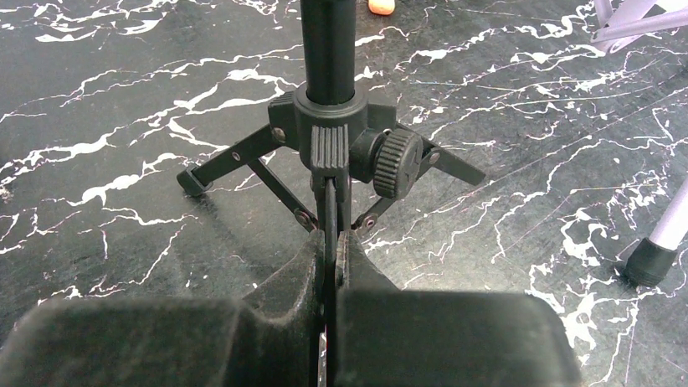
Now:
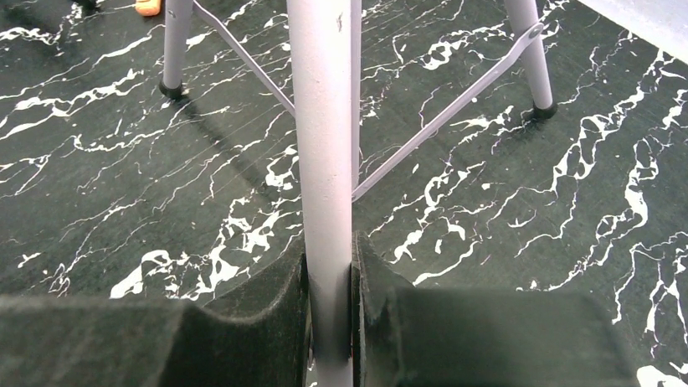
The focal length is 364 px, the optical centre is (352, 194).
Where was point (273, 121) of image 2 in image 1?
[552, 173]
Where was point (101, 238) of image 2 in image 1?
hidden
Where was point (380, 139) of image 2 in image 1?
hidden
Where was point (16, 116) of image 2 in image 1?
[229, 87]
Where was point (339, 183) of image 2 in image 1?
moved
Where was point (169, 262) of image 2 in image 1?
hidden
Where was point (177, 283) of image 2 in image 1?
hidden
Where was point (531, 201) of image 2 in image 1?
out of view
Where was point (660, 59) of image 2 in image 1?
out of view
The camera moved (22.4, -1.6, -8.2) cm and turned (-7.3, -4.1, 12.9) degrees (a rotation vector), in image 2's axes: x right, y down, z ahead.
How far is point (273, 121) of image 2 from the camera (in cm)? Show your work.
In image 1: (552, 173)
Lens distortion: small
With the camera's turn undone = (552, 173) rotated by (7.3, 4.1, -12.9) degrees = (577, 74)
Parallax in x = 577 - 273 = 304 px
Pixels from centre = 577 - 352 = 225 px
Depth = (focal length · move right - pixels from centre · move ahead) / parallax = (364 · 22.4 - 225 · (-8.2)) / 304 = (8153.6 - (-1845)) / 304 = 9998.6 / 304 = 32.9 cm
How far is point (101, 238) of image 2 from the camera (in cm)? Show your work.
In image 1: hidden, so can't triangulate
Depth ≈ 28.1 cm
